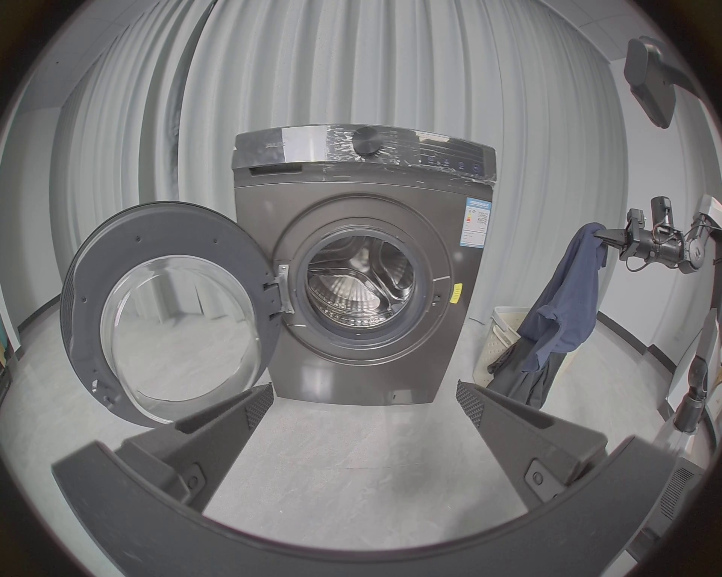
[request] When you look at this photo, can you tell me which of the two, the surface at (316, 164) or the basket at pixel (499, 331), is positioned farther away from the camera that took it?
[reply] The basket at pixel (499, 331).
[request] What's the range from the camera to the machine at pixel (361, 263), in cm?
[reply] ~76.1 centimetres.
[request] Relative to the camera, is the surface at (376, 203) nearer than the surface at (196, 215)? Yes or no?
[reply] No.
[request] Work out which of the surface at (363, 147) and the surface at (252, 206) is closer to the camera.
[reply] The surface at (363, 147).
